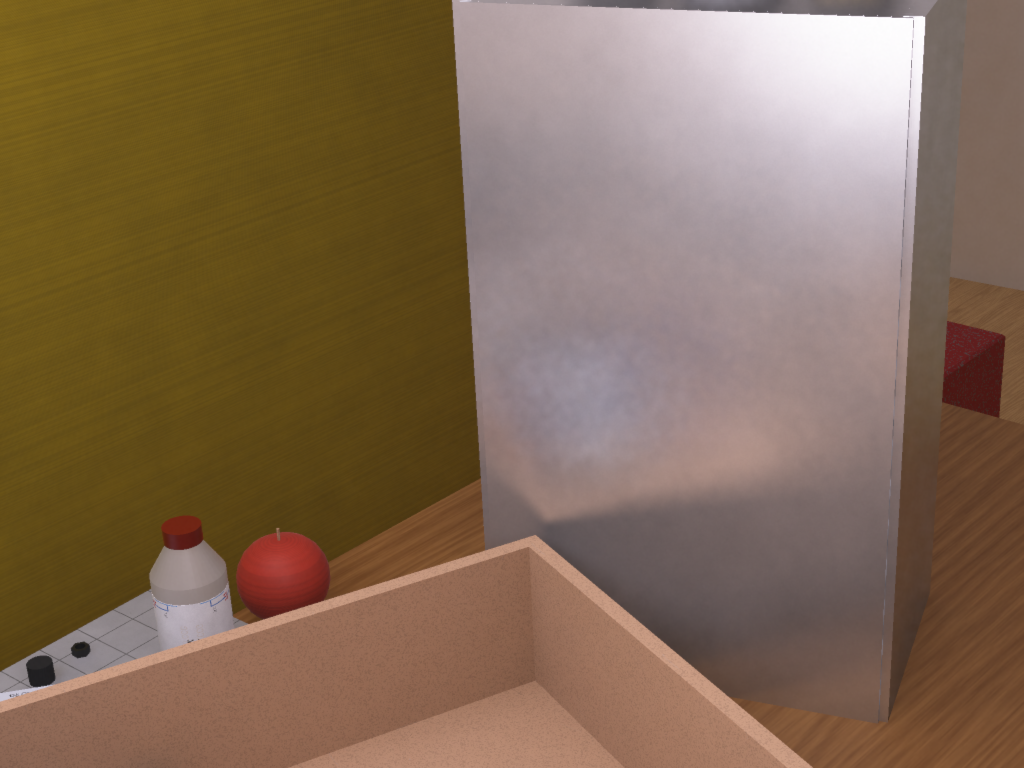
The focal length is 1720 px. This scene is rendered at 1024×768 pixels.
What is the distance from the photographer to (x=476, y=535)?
5.006 ft

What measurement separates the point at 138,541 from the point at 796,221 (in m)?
0.924

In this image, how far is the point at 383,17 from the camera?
1.869m

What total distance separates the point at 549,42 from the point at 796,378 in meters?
0.278

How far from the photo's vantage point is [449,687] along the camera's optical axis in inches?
50.06

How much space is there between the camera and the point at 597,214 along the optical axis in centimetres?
116.5

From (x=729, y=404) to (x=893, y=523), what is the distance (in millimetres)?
138

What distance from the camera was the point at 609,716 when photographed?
3.966ft

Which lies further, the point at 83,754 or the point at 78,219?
the point at 78,219

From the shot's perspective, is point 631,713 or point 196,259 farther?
point 196,259

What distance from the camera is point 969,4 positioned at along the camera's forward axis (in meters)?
3.770

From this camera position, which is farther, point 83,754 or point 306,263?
point 306,263

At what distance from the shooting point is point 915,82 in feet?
3.456

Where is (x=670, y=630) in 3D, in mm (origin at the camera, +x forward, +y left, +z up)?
(1280, -118, -183)

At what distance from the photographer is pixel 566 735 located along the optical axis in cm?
124.5

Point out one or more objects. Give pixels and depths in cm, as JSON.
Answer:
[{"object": "nut", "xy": [80, 649], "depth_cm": 137.1}]

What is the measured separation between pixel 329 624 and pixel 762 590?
1.018 ft

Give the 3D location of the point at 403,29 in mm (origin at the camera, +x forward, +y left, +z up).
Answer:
(1896, 120, 391)
